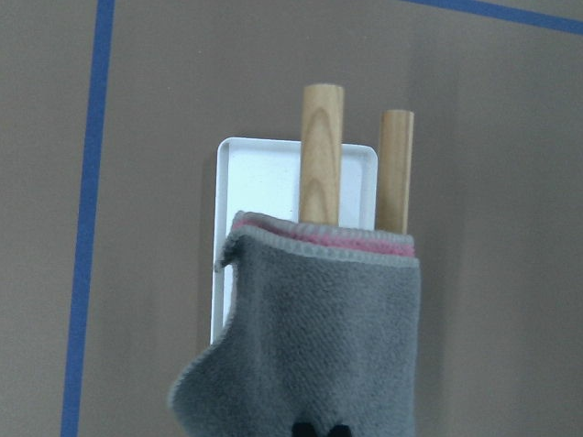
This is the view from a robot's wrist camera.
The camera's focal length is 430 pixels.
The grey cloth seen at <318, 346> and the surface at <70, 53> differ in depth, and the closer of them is the grey cloth seen at <318, 346>.
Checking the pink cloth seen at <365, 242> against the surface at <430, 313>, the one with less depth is the pink cloth seen at <365, 242>.
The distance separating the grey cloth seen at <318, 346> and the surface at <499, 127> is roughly 24.4 centimeters.
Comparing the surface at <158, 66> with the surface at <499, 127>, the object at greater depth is the surface at <499, 127>.
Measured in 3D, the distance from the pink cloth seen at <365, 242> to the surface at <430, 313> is 18.2 centimeters.
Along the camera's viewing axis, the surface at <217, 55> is 27.2 centimeters out.
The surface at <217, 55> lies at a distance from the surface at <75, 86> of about 8.8 centimeters.
